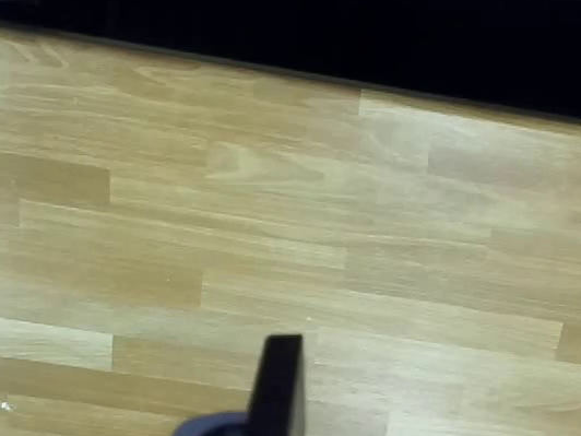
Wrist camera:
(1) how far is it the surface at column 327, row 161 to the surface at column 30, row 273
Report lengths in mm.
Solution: 194
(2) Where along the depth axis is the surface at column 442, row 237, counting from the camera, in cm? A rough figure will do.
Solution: 48
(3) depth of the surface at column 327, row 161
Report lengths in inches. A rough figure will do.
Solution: 18
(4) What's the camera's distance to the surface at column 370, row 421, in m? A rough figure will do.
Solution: 0.52
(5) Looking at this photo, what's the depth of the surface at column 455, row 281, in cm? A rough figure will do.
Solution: 48
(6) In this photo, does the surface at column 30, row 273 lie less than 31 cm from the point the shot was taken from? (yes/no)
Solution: no
